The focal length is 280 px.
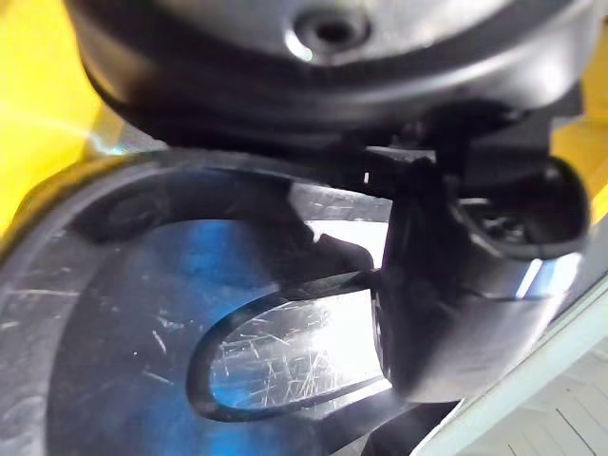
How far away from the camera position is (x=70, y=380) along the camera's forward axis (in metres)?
0.061

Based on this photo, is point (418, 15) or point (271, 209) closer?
point (418, 15)

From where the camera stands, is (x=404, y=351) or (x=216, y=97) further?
(x=404, y=351)

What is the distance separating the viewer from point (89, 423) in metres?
0.069

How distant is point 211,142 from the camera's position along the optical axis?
5.8 cm

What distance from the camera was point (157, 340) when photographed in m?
0.078

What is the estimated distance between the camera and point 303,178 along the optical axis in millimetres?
67

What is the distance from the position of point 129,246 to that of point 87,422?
1.79 inches

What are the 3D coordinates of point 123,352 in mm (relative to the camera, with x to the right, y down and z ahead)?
(-49, 28, 72)

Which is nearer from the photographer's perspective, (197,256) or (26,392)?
(26,392)

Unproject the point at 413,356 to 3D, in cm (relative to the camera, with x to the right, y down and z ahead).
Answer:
(2.3, 2.7, 6.8)

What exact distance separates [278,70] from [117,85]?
0.030 meters

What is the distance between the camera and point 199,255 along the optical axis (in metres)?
0.075

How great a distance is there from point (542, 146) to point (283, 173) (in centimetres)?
4.9

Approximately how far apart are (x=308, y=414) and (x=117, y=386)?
8.2 centimetres

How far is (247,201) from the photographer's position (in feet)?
0.226

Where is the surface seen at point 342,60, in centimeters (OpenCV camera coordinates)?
(0.4, -2.8, 4.4)

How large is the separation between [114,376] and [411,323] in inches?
2.98

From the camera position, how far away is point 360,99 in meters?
0.046

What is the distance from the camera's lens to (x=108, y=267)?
6.1 cm

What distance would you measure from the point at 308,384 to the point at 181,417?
0.160 feet
